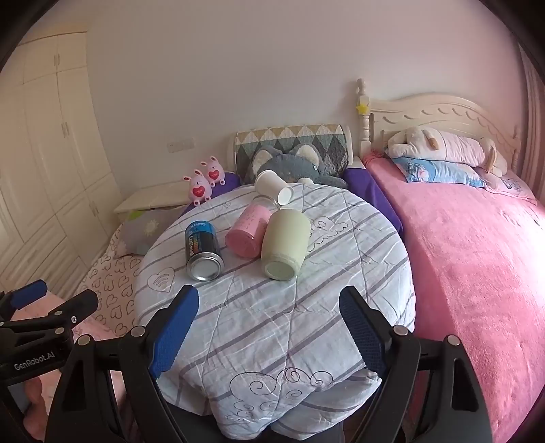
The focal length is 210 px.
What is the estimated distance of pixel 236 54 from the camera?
0.959 meters

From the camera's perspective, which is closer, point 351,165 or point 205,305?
point 205,305

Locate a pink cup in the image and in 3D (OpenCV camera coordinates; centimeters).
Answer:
[248, 232], at (-3.3, -0.3, 35.3)

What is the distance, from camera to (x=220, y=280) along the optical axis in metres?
0.345

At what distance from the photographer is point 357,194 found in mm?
827

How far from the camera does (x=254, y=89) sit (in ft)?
3.623

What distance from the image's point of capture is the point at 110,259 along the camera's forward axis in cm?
115.6

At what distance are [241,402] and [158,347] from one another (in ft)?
0.732

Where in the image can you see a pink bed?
(477, 272)

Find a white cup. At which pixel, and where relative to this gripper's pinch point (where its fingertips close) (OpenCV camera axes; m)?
(274, 186), offset (0.014, -0.153, 0.383)

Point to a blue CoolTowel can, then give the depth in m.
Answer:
[201,250], 0.323 m

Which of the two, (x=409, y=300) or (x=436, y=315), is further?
(x=436, y=315)

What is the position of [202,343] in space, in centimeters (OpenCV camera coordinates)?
(-9.0, 15.0, 25.1)

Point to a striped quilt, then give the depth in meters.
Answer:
(272, 323), 0.266 meters

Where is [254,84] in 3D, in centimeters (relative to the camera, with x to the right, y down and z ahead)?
(-8.5, -94.1, 108.5)

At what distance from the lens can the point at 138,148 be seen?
4.795 ft

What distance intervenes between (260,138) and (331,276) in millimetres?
1059

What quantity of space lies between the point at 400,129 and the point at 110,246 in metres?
2.210

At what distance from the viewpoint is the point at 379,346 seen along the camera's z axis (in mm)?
64

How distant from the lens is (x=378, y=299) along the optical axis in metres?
0.264

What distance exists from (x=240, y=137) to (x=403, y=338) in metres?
1.310

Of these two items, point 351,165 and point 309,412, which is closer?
point 309,412

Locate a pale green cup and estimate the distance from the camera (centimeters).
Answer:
(284, 246), 31.0 centimeters
